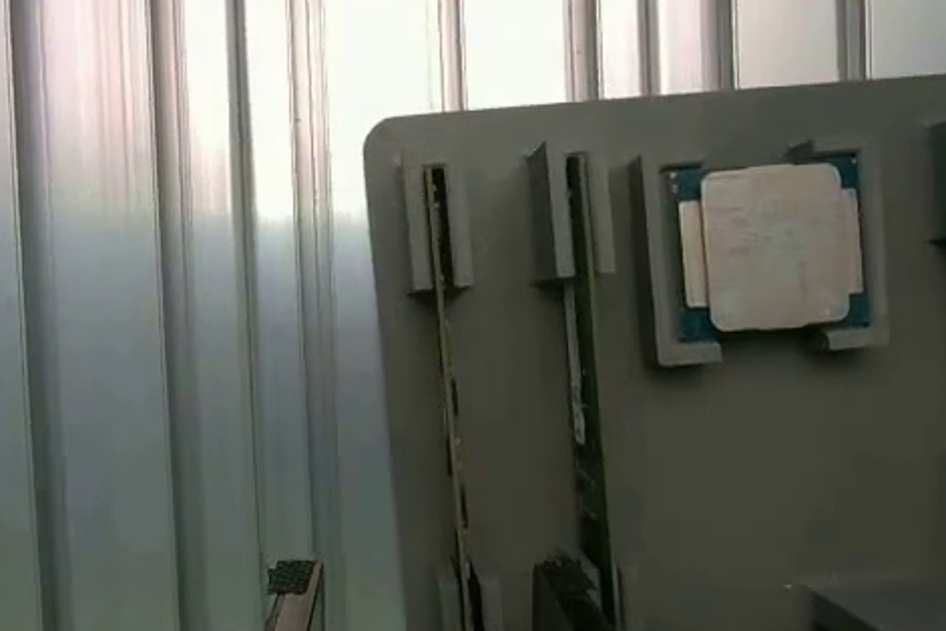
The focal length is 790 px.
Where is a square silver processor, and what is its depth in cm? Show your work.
Location: (776, 218)
Edges: (775, 166), (788, 329)
Span in pixels = sqrt((788 - 775)^2 + (329 - 166)^2) = 164 px
Actual span ≈ 4.3 cm
Distance from the camera = focal length * actual span / span in pixels = 790 * 4.3 / 164 = 20.7 cm
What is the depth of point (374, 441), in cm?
22.7
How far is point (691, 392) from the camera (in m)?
0.222
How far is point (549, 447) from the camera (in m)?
0.221
